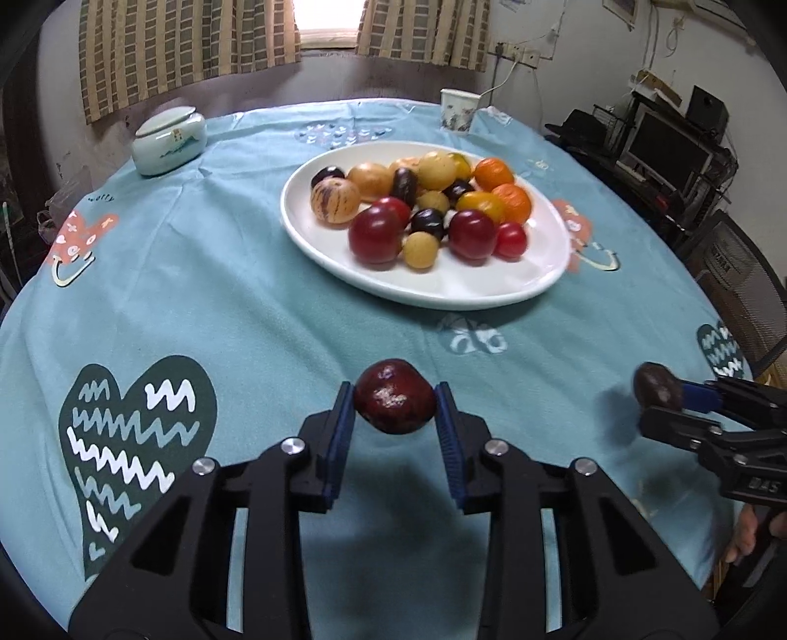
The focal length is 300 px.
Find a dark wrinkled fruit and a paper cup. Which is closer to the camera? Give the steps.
Dark wrinkled fruit: at (394, 399), depth ≈ 10.6 cm
Paper cup: at (460, 105), depth ≈ 42.9 cm
Compare the depths: 10.6 < 42.9
Closer: dark wrinkled fruit
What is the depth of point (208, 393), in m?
0.148
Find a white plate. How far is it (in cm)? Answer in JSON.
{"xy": [455, 283], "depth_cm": 21.6}
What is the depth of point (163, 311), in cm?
17.9
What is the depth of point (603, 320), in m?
0.217
